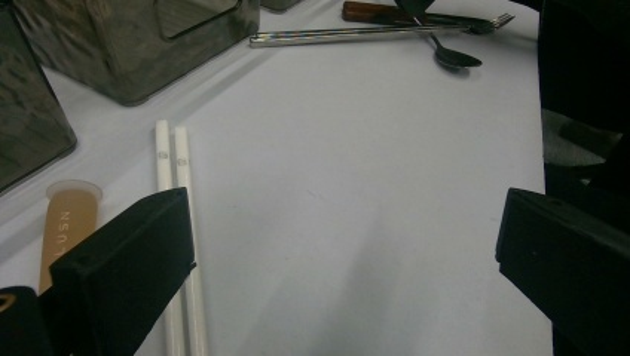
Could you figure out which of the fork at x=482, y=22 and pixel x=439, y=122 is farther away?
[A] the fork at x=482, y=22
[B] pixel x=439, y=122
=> [A]
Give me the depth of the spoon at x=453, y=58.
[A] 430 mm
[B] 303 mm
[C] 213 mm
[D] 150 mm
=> [B]
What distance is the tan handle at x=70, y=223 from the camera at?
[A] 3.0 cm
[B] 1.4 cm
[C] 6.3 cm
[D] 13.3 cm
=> [D]
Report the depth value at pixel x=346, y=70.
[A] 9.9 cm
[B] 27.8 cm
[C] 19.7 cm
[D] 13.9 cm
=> [B]
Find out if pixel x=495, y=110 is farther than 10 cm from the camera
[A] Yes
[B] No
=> [A]
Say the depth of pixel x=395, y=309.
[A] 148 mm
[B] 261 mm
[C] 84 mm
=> [A]
